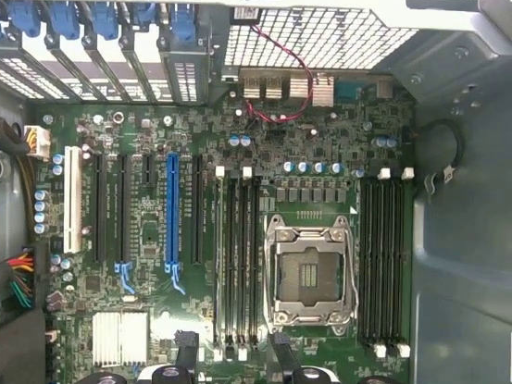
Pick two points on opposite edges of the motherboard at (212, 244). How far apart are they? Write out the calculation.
Physical size ≈ 30.8 cm
Edge pixels: (51, 251), (410, 236)
Apparent size = √((410 − 51)² + (251 − 236)²) = 359 px
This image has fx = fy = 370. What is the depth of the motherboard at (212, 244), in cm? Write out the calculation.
Depth = focal length × physical size ÷ apparent size = 370 × 30.8 ÷ 359 = 31.7 cm
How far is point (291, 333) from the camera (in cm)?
31.5
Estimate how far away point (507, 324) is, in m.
0.218
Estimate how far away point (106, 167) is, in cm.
30.8
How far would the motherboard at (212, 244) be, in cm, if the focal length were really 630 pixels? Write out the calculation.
Depth = focal length × physical size ÷ apparent size = 630 × 30.8 ÷ 359 = 54.1 cm
